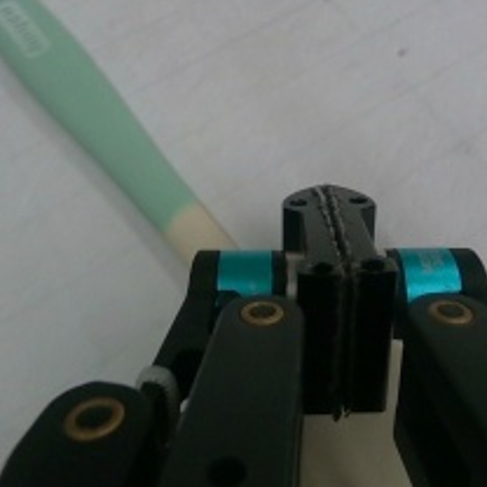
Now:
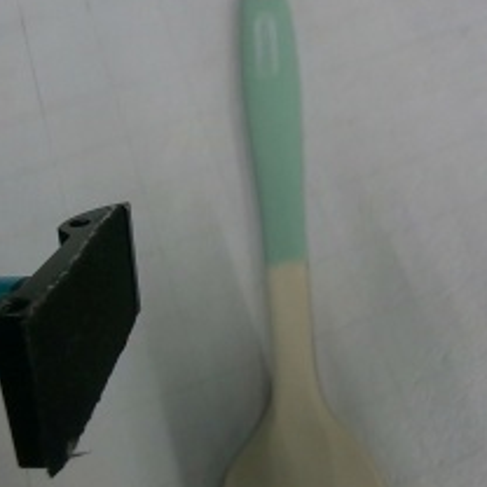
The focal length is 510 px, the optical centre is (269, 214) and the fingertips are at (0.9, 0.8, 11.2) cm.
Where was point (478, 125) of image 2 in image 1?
[359, 103]
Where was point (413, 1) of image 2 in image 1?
out of view
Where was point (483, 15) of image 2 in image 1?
out of view
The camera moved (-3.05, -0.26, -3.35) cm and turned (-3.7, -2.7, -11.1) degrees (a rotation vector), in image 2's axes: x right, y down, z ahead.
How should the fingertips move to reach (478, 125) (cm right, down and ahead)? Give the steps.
Same point in image 1: (359, 103)
Lens distortion: small
With the camera's turn undone = (359, 103) rotated by (3.7, 2.7, 11.1) degrees = (409, 89)
Disparity in x = 409 - 478 = -69 px
Pixels from centre = 409 - 269 = 140 px
Depth = (focal length · move right - pixels from centre · move ahead) / disparity = (510 · (-3.05) - 140 · (-3.35)) / (-69) = (-1555.5 - (-469)) / (-69) = -1086.5 / (-69) = 15.7 cm
Right of the camera = (x - centre x) · depth / focal length = (478 - 269) · 15.7 / 510 = 6.4 cm
Down from the camera = (y - centre y) · depth / focal length = (125 - 214) · 15.7 / 510 = -2.7 cm
From the fingertips = (right, down, depth) - fingertips = (6.4, -2.7, 15.7) - (0.9, 0.8, 11.2) = (5.5, -3.5, 4.5) cm
Would closing now pinch that exact spot? no
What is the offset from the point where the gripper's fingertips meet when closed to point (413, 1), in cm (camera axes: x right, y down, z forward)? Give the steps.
Same point in image 1: out of view, so can't triangulate
Estimated depth ≈ 17.3 cm
Right of the camera = (x - centre x) · depth / focal length = (413 - 269) · 17.3 / 510 = 4.9 cm
Down from the camera = (y - centre y) · depth / focal length = (1 - 214) · 17.3 / 510 = -7.2 cm
From the fingertips = (right, down, depth) - fingertips = (4.9, -7.2, 17.3) - (0.9, 0.8, 11.2) = (4.0, -8.0, 6.1) cm
Would closing now pinch that exact spot? no
